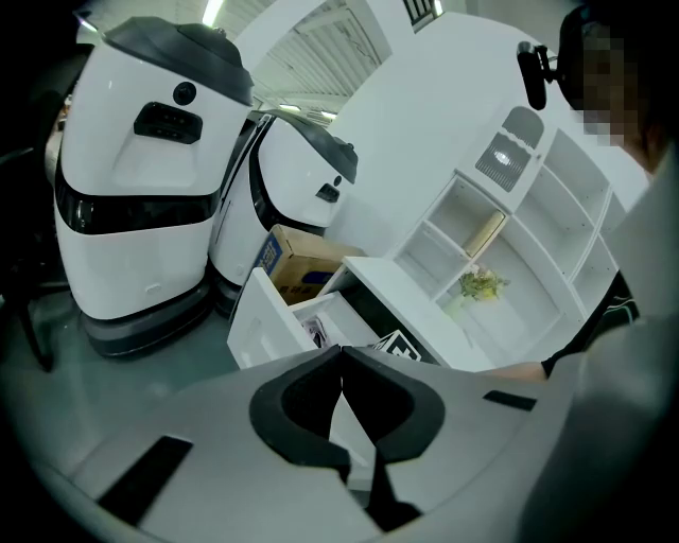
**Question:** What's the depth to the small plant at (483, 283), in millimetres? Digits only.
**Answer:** 621

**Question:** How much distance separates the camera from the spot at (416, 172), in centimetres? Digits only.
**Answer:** 84.7

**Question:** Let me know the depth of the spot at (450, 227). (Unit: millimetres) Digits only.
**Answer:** 770

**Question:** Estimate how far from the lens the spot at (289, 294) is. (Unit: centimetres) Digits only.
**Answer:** 58.5

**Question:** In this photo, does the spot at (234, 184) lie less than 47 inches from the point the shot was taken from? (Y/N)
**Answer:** Y

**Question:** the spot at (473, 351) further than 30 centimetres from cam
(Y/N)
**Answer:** Y

